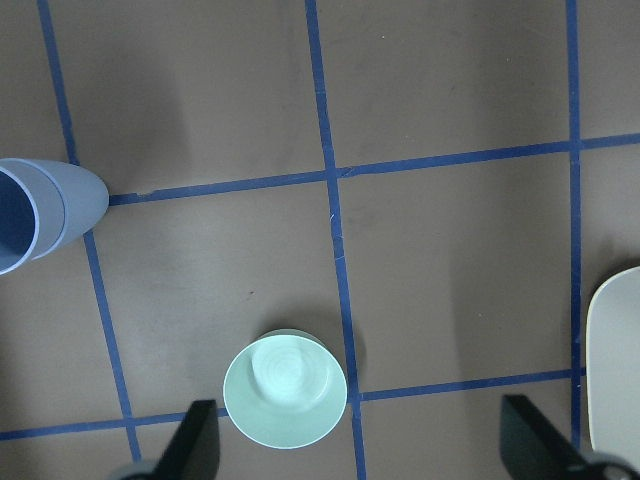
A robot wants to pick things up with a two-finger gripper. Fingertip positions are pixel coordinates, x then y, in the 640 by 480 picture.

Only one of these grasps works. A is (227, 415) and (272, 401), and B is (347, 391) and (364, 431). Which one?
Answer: A

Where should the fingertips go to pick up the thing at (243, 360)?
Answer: [[321, 386], [355, 390]]

